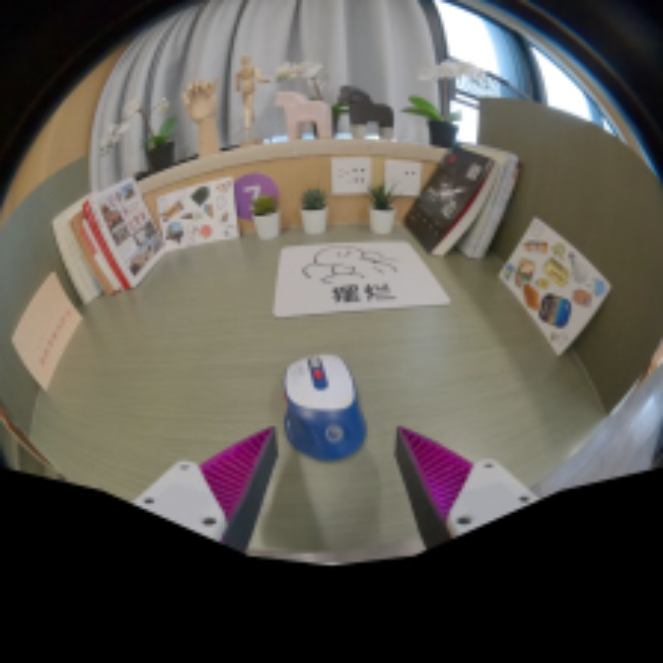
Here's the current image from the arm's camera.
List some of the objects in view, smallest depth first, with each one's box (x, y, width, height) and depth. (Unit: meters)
- blue and white mouse: [284, 355, 83, 107], 0.200 m
- white mouse pad: [272, 243, 178, 74], 0.405 m
- book: [405, 148, 92, 107], 0.416 m
- book: [459, 145, 59, 113], 0.427 m
- purple round sign: [234, 172, 44, 47], 0.489 m
- small potted plant: [252, 195, 29, 45], 0.491 m
- small potted plant: [302, 189, 27, 45], 0.496 m
- small potted plant: [367, 184, 30, 50], 0.501 m
- sticker sheet: [157, 178, 83, 74], 0.505 m

